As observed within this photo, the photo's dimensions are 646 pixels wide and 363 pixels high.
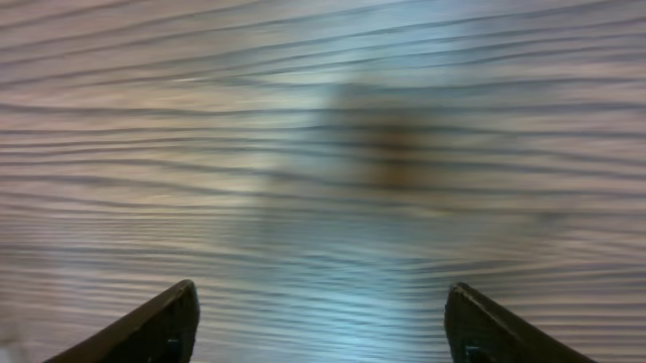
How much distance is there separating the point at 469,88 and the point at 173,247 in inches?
5.41

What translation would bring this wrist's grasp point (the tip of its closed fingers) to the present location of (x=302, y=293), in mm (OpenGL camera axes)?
(-7, -14, -46)

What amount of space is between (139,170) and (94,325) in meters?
0.088

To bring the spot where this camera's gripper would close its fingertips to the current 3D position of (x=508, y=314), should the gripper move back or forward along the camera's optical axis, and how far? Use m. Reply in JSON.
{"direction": "back", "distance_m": 0.023}

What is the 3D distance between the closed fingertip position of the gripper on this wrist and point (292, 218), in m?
0.045

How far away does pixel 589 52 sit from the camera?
0.106m

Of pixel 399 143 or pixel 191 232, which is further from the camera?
pixel 191 232

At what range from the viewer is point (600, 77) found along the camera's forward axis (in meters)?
0.107

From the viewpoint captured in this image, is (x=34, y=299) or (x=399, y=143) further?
(x=34, y=299)

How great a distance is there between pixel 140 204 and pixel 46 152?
0.162 feet

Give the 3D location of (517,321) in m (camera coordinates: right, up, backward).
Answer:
(0.042, -0.030, -0.068)

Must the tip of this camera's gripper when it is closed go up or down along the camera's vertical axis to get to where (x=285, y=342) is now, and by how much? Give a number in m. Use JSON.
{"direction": "down", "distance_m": 0.039}

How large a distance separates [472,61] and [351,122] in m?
0.046

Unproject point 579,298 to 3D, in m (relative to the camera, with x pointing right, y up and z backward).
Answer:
(0.099, -0.045, -0.123)

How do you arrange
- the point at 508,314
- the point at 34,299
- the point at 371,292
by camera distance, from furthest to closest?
the point at 34,299
the point at 371,292
the point at 508,314

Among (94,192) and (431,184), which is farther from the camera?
(94,192)

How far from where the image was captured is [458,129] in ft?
0.384

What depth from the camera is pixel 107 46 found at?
131mm

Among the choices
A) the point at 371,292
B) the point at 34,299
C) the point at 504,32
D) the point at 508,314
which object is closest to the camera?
the point at 508,314

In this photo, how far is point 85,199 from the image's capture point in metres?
0.148

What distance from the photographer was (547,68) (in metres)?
0.109

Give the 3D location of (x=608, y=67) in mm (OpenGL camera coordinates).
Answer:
(94, 37, -106)

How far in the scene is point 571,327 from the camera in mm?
126

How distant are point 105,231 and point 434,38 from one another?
161 mm

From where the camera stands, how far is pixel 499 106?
0.113m

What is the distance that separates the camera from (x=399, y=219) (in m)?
0.127
